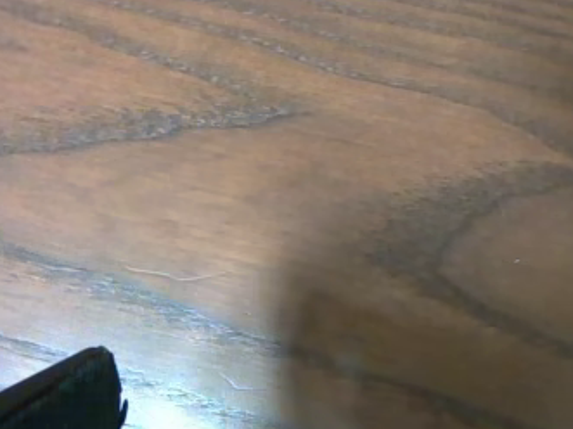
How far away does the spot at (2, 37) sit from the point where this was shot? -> 182 mm
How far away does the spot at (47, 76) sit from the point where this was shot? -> 177 mm
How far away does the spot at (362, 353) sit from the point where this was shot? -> 144 mm
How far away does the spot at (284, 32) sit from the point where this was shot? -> 168 mm
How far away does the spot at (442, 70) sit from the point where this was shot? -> 157 mm
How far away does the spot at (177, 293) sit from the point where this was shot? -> 156 mm
